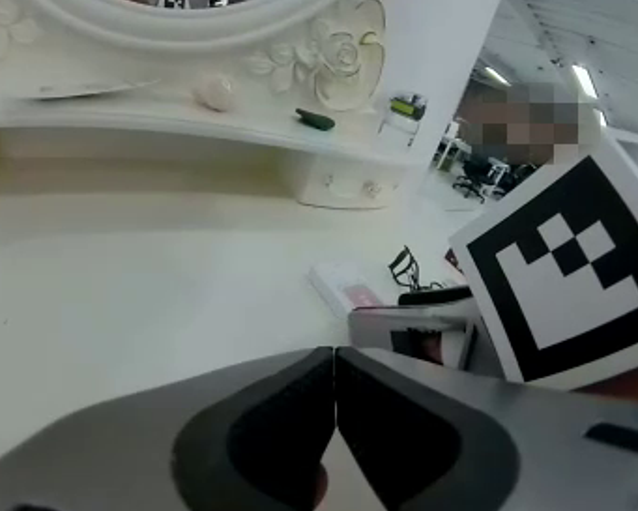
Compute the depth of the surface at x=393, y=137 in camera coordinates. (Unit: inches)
18.0in
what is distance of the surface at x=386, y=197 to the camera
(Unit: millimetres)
408mm
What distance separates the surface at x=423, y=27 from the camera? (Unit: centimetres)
37.8cm
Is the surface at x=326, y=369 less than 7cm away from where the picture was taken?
no
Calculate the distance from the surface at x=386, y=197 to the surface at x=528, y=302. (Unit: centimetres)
35.1cm
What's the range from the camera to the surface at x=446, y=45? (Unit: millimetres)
432mm
